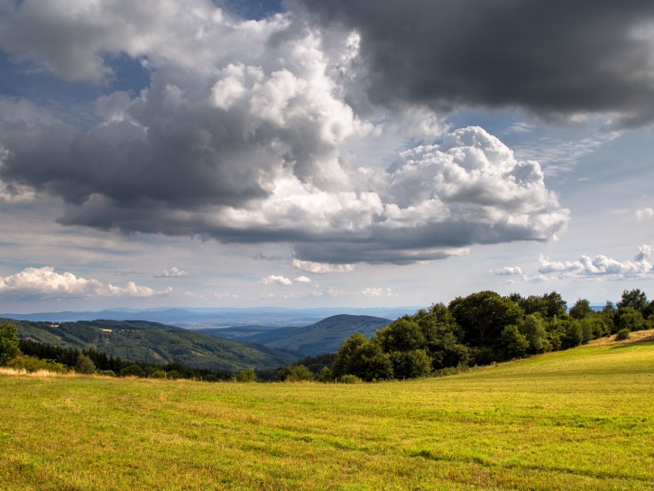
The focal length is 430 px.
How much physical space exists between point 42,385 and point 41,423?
15142mm

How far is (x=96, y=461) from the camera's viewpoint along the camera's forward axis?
15.8 meters

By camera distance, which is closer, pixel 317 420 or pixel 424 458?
pixel 424 458

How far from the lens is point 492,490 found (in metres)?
12.4

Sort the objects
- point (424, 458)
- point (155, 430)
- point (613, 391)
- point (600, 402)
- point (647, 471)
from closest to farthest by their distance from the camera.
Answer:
point (647, 471)
point (424, 458)
point (155, 430)
point (600, 402)
point (613, 391)

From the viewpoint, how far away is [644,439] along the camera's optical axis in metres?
16.5

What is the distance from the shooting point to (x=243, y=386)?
40.6 m

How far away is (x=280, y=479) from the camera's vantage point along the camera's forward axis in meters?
14.0

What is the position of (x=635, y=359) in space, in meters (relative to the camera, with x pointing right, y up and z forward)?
(43.09, -16.06, 55.25)

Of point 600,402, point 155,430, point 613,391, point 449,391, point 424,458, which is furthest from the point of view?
point 449,391

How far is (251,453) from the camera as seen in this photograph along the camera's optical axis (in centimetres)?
1682

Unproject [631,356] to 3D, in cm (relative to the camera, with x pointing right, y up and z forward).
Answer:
(4603, -1694, 5976)

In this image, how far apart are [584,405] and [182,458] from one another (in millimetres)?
21703

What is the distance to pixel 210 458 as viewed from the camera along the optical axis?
16137mm

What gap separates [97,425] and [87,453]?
4.76m

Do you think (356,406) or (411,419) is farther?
(356,406)

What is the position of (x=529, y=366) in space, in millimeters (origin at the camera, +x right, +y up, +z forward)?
(33573, -20047, 67183)

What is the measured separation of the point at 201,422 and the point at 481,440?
13.2 m

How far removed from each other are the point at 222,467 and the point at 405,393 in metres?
21.9

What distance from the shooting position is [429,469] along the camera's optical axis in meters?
14.4

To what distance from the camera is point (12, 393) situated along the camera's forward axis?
29.3 metres

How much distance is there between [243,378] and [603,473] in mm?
66315
